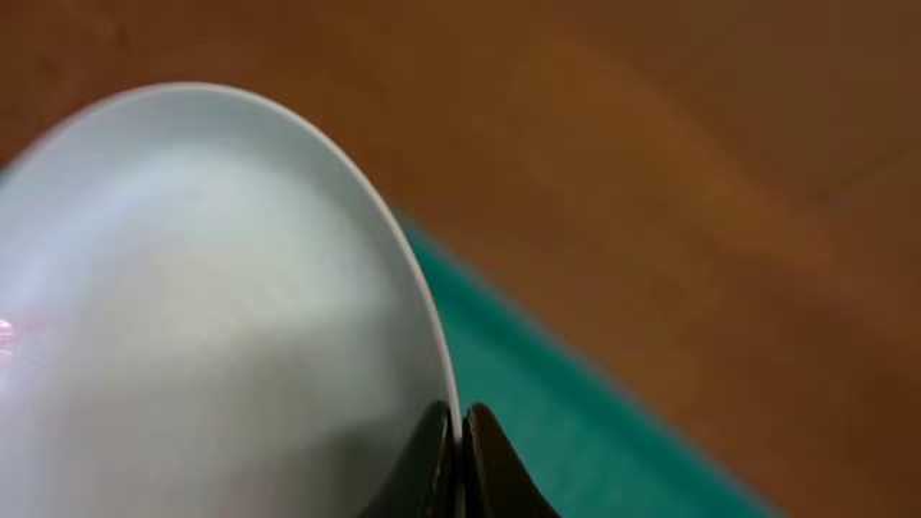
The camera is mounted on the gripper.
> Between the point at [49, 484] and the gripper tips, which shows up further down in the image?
the point at [49, 484]
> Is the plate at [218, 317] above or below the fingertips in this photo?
above
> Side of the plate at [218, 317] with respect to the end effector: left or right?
left
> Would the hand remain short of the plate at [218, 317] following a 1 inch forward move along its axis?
yep
